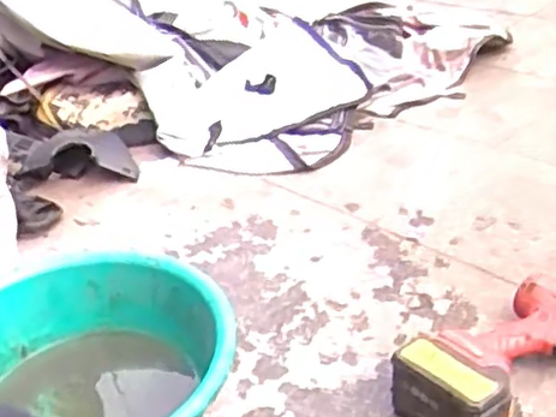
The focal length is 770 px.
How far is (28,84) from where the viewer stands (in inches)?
56.07

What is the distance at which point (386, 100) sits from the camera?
1482 millimetres

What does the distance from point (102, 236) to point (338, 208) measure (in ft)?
1.23

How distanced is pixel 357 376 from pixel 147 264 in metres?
0.27

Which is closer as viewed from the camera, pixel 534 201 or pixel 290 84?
pixel 534 201

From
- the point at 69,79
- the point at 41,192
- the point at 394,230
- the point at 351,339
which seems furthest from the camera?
the point at 69,79

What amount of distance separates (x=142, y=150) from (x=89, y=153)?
110mm

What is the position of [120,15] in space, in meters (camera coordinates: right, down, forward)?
(-0.309, -0.380, 1.494)

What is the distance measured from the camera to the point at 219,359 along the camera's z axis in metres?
0.73

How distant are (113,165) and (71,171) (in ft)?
0.27

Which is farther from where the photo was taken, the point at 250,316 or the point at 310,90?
the point at 310,90

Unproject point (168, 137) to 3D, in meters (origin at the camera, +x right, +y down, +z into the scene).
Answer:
(-0.199, -0.129, 1.393)

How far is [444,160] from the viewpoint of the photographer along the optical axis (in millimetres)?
1307

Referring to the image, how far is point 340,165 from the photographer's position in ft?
4.29

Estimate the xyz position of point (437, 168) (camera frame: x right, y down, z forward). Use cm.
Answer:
(25.6, -6.4, 128.2)

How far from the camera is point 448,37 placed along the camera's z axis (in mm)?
1716

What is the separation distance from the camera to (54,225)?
121.8 centimetres

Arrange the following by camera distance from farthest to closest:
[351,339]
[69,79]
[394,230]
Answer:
1. [69,79]
2. [394,230]
3. [351,339]

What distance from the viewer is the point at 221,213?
120.5 cm

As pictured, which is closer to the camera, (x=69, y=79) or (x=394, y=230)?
(x=394, y=230)

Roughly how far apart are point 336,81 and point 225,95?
21.7cm

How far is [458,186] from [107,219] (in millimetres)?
556

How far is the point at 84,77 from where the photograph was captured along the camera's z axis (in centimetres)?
146.7
